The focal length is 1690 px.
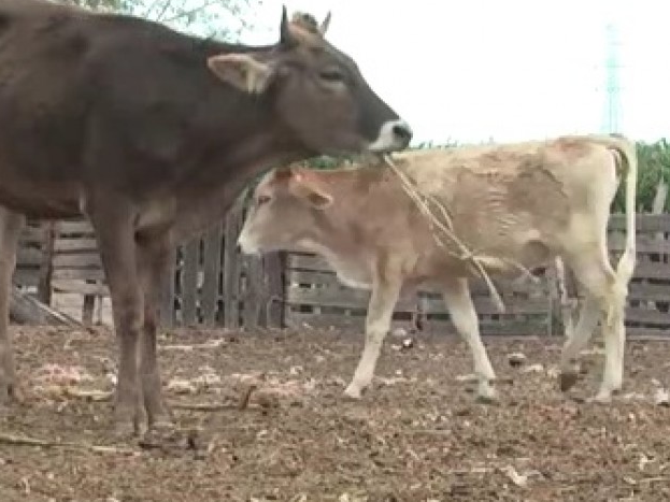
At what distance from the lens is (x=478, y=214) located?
10.8 meters

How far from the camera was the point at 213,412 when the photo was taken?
8799 millimetres

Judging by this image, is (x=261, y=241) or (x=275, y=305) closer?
(x=261, y=241)

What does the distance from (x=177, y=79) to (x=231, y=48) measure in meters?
0.35

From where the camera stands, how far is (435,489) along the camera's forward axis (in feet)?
19.6

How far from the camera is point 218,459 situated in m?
6.84

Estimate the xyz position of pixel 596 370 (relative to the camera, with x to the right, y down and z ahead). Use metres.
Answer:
(1.96, 0.90, 12.67)

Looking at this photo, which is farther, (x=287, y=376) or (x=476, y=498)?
(x=287, y=376)

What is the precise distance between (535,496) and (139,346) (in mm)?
2689

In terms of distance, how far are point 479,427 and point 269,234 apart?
3.71 meters

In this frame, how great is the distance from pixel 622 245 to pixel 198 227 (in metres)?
11.3

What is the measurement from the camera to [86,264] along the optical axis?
2023 cm

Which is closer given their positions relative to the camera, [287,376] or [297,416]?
[297,416]

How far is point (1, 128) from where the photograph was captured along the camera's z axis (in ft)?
28.2

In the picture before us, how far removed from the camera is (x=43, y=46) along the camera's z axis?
28.5 feet

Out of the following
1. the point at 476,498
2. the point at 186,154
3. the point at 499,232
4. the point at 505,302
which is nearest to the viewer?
the point at 476,498

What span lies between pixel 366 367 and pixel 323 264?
9.22 m

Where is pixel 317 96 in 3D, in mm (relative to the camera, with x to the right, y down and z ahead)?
(-84, -760, 8266)

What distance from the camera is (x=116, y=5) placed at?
20050 mm

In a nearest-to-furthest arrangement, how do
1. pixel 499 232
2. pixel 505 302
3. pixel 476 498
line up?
pixel 476 498
pixel 499 232
pixel 505 302

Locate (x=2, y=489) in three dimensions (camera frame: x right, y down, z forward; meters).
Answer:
(-1.18, 0.85, 5.98)

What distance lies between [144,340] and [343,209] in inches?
117

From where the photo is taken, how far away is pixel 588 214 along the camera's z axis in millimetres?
10699
